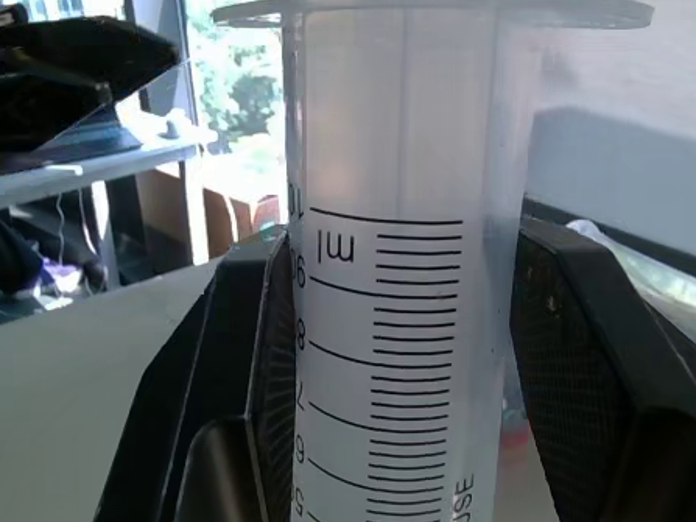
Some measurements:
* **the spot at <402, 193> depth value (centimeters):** 7.8
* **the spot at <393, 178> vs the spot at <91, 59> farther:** spot at <91, 59>
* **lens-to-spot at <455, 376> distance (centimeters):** 9.1
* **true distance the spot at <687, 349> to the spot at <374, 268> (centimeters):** 3.7
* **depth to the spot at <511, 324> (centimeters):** 9.5
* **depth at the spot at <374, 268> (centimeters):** 8.3
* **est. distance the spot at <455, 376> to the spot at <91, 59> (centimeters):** 15.5
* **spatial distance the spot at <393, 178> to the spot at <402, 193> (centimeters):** 0.2
